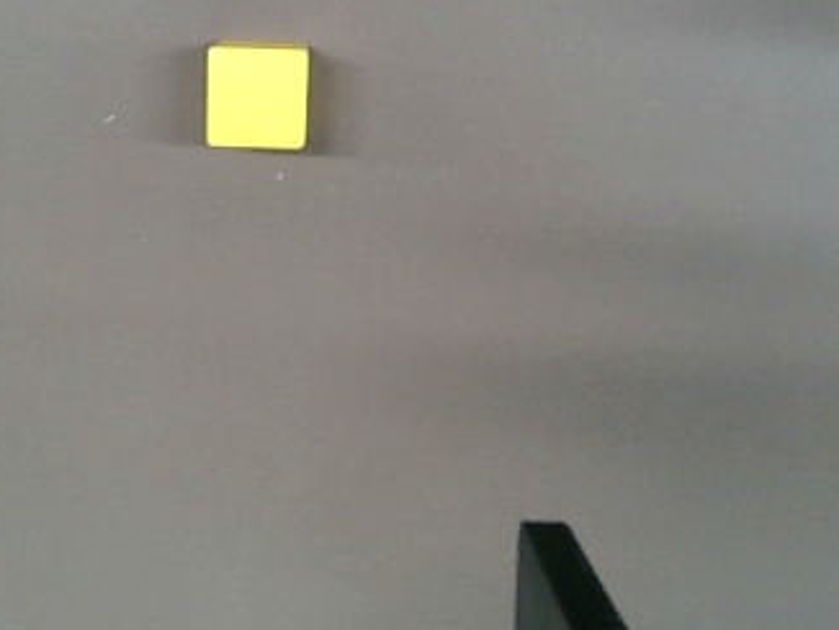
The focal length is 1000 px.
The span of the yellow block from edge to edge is 0.050 meters.
